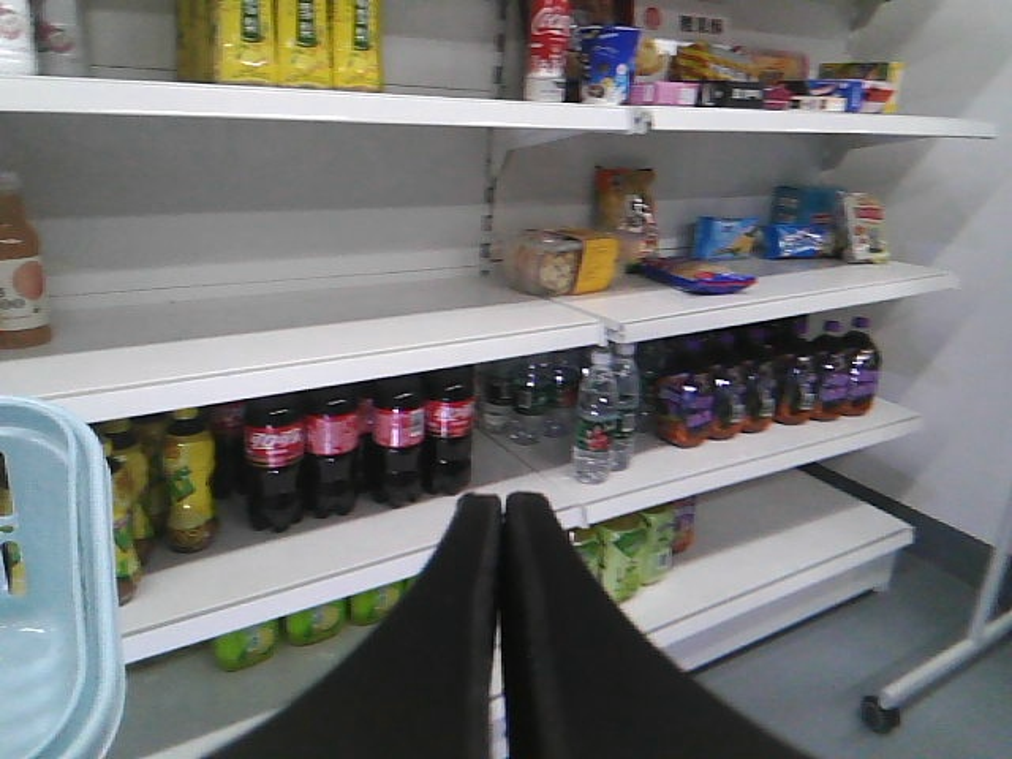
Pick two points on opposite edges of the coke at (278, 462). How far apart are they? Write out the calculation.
Physical span: about 6.9 cm
Edges: (245, 464), (299, 462)
Apparent span = sqrt((299 - 245)^2 + (464 - 462)^2) = 54 px
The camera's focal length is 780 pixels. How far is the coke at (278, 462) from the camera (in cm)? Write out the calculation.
Depth = focal length * physical span / apparent span = 780 * 6.9 / 54 = 99.7 cm
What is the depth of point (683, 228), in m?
1.655
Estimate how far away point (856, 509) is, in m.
1.791
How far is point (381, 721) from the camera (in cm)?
6.2
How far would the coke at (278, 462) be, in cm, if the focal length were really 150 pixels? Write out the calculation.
Depth = focal length * physical span / apparent span = 150 * 6.9 / 54 = 19.2 cm
